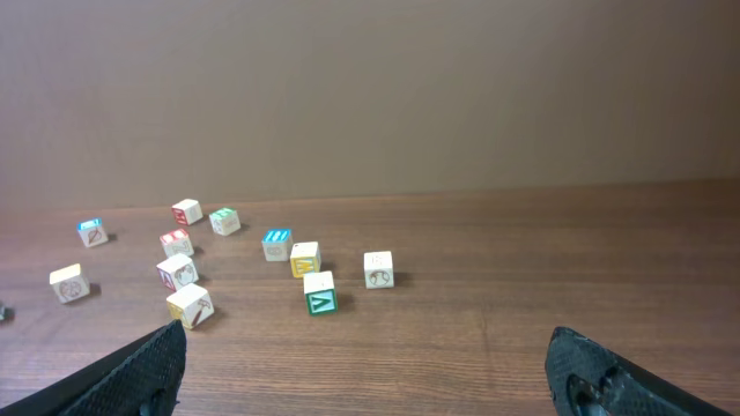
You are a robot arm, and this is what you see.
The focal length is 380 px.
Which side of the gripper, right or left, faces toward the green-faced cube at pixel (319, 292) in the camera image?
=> left
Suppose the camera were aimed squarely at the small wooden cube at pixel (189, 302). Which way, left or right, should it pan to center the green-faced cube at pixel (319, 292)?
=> right
